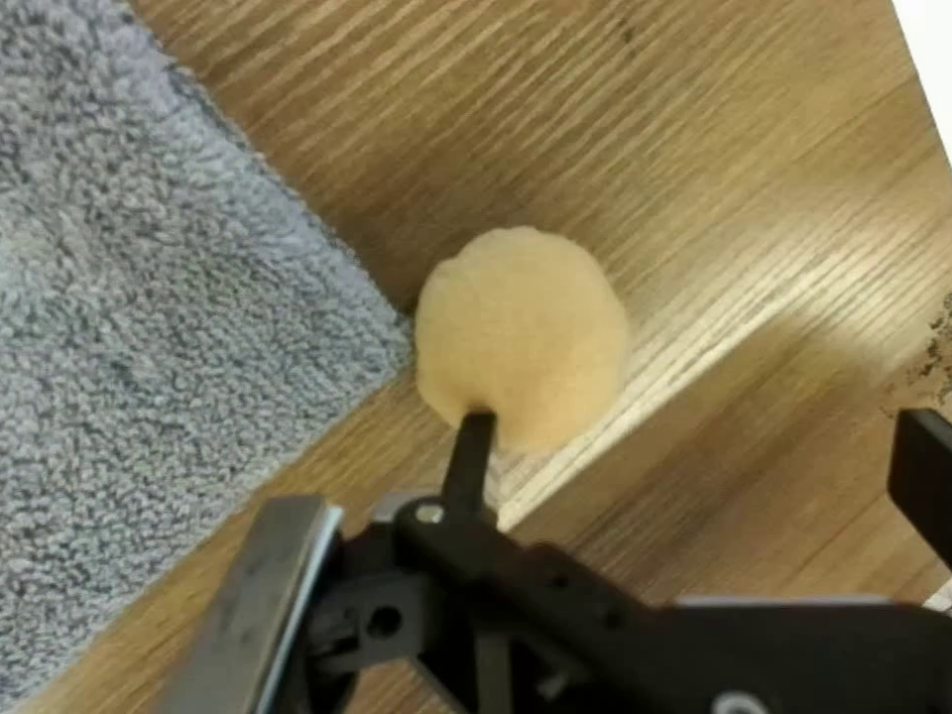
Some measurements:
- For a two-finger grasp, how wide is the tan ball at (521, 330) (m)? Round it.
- 0.05 m.
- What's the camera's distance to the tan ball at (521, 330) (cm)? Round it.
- 16 cm.
